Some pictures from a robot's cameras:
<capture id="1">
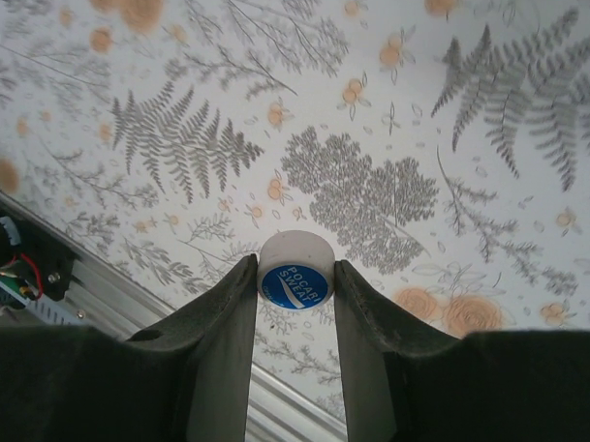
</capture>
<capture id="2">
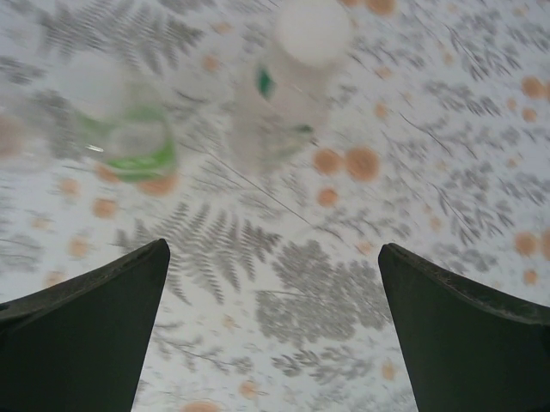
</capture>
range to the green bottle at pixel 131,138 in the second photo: 231 mm.
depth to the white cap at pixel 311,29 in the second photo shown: 152 mm.
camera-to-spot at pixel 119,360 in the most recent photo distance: 105 mm.
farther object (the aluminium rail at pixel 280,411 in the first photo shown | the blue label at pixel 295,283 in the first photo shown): The aluminium rail.
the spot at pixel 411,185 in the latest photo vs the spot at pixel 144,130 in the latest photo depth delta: 138 mm.
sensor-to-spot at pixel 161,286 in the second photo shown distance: 144 mm.
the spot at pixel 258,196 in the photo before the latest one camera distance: 319 mm.
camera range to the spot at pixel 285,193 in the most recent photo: 352 mm.
